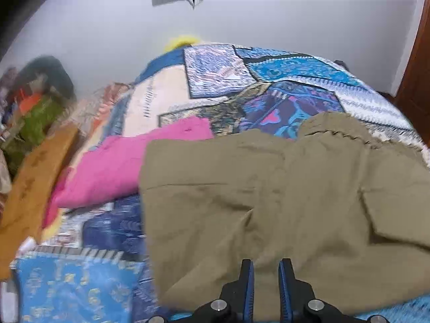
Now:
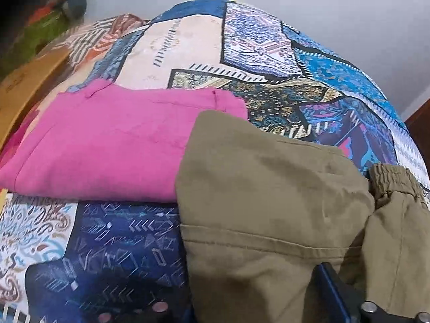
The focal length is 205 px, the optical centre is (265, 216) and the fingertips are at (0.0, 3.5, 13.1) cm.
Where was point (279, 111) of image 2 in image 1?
[229, 115]
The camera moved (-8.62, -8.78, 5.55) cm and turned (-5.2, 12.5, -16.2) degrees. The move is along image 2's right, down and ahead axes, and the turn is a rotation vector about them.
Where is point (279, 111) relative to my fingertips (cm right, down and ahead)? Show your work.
Match in image 1: (229, 115)
Lens distortion: noticeable, but triangulation still works here
Without the rotation = (229, 115) rotated by (5.2, -12.5, 16.2) degrees = (214, 71)
Shift in x = 214 - 279 = -65 px
Pixels from centre = 214 - 265 = -51 px
Depth = (focal length × move right - pixels from centre × move ahead) / shift = (205 × (-8.62) - (-51) × 5.55) / (-65) = (-1767.1 - (-283.05)) / (-65) = -1484.05 / (-65) = 22.8 cm
Right of the camera ≈ 1.7 cm
Down from the camera ≈ -12.7 cm
From the fingertips = (right, down, depth) - fingertips = (1.7, -12.7, 22.8) - (0.0, 3.5, 13.1) = (1.7, -16.2, 9.7) cm
If I closed now, would that point be between the fingertips? no
